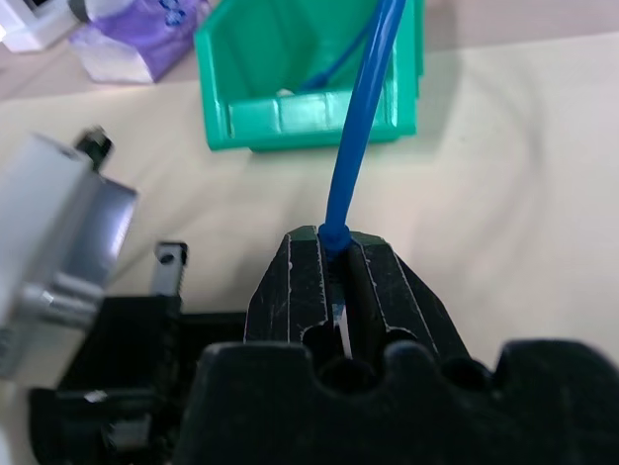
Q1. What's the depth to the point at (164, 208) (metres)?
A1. 0.237 m

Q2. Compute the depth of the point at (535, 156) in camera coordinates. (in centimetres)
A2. 18.6 cm

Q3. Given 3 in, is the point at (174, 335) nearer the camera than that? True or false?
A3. false

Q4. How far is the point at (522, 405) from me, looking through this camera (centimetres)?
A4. 5.2 cm

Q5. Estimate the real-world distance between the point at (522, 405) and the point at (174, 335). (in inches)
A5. 4.1 in

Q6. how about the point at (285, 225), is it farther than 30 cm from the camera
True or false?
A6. false

